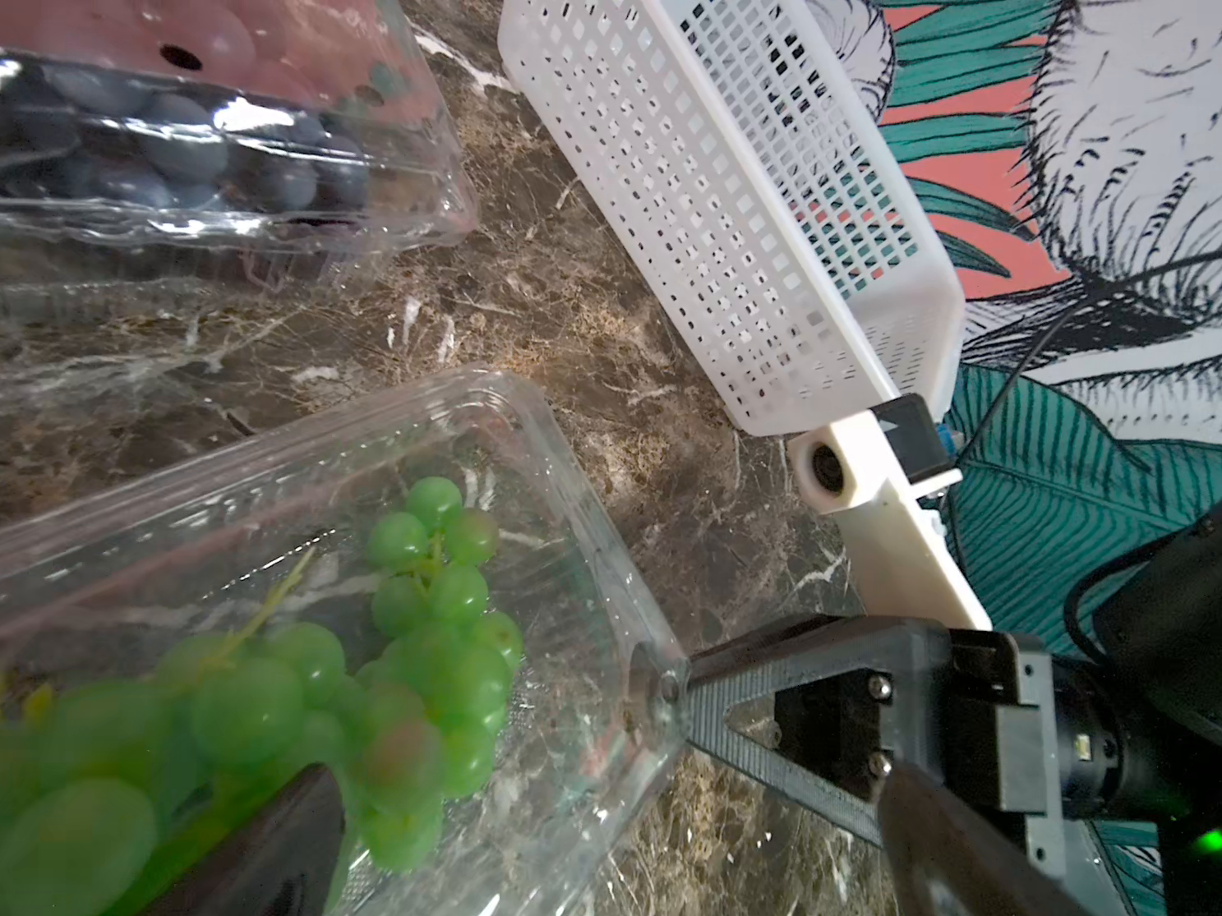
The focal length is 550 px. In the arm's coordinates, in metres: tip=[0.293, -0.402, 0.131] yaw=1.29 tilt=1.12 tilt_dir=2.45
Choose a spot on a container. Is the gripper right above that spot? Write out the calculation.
Container: at (62, 600)
Spot straight below the gripper: (469, 793)
Gap right in the picture ≈ -0.089 m
Gap up in the picture ≈ 0.040 m
Picture right, in the arm's axes = (cos(yaw), sin(yaw)) = (cos(1.29), sin(1.29)) = (0.277, 0.961)
Picture up, in the arm's axes = (-sin(yaw), cos(yaw)) = (-0.961, 0.277)
Move = gap right × picture right + gap up × picture up = -0.089 × (0.277, 0.961) + 0.040 × (-0.961, 0.277) = (-0.063, -0.074) m
Target = tip + move = (0.293, -0.402) + (-0.063, -0.074) = (0.230, -0.476) m
Distance to move = √((-0.063)² + (-0.074)²) = 0.097 m
Lined up (within 0.02 m)? 0.097 ≥ 0.02, so no
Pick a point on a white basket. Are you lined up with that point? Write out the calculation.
White basket: at (697, 104)
Spot straight below the gripper: (469, 793)
Gap right in the picture ≈ 0.057 m
Gap up in the picture ≈ 0.255 m
Picture right, in the arm's axes = (cos(yaw), sin(yaw)) = (cos(1.29), sin(1.29)) = (0.277, 0.961)
Picture up, in the arm's axes = (-sin(yaw), cos(yaw)) = (-0.961, 0.277)
Move = gap right × picture right + gap up × picture up = 0.057 × (0.277, 0.961) + 0.255 × (-0.961, 0.277) = (-0.229, 0.125) m
Target = tip + move = (0.293, -0.402) + (-0.229, 0.125) = (0.064, -0.277) m
Distance to move = √((-0.229)² + 0.125²) = 0.261 m
Lined up (within 0.02 m)? 0.261 ≥ 0.02, so no
